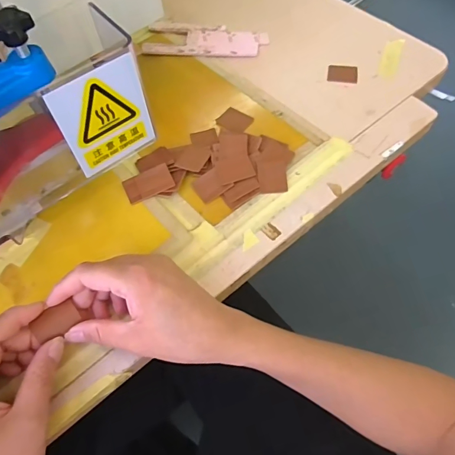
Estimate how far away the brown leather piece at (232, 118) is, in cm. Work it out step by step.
Endpoints: (221, 114), (248, 127)
Actual size: about 3.7 cm
Size in the image = sqrt((248 - 221)^2 + (127 - 114)^2) = 30 px
Focal length: about 390 px
Depth = focal length * actual size / size in the image = 390 * 3.7 / 30 = 48.1 cm
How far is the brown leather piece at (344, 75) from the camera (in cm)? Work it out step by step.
Endpoints: (327, 73), (357, 75)
Actual size: about 4.1 cm
Size in the image = sqrt((357 - 327)^2 + (75 - 73)^2) = 30 px
Depth = focal length * actual size / size in the image = 390 * 4.1 / 30 = 53.3 cm
